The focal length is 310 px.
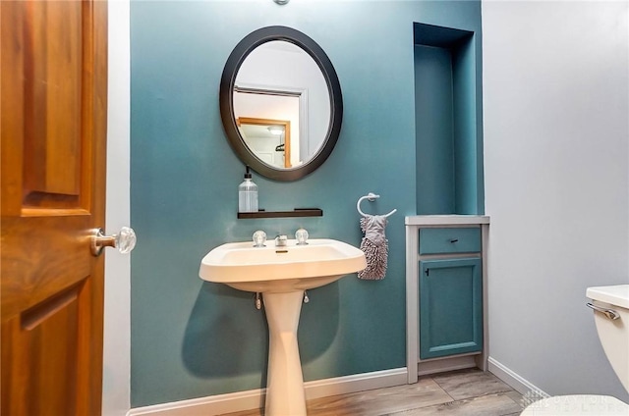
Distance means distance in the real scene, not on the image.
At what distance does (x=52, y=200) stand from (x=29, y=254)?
0.12 metres

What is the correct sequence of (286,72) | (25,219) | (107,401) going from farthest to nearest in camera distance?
(286,72) > (107,401) > (25,219)

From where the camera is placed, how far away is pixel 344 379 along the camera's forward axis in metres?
1.63

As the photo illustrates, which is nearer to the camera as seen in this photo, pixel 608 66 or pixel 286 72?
pixel 608 66

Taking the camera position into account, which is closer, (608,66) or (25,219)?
(25,219)

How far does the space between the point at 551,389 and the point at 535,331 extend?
0.25 meters

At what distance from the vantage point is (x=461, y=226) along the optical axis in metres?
1.79

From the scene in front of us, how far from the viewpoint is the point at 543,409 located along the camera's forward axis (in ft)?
2.54

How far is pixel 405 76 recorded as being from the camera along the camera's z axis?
175 centimetres

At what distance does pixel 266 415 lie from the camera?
4.32 ft

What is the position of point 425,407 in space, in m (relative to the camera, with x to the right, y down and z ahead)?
(0.54, 0.97, 1.50)

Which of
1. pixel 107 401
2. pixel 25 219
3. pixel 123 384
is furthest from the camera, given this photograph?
pixel 123 384

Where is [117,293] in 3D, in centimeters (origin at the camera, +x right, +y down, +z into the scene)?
(-80, 35, 126)

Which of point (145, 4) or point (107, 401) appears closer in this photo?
point (107, 401)

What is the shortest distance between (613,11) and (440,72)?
3.25ft

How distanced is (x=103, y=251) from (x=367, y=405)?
1.40 metres

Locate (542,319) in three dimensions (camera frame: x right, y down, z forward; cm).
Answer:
(109, 53, 147)

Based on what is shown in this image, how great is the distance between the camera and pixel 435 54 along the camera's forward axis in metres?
2.09

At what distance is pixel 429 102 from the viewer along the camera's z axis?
6.84ft

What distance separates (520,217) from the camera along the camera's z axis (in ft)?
5.26

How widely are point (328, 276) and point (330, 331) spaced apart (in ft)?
2.09

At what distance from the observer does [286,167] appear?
1.57 m

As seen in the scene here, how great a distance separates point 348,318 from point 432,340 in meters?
0.52
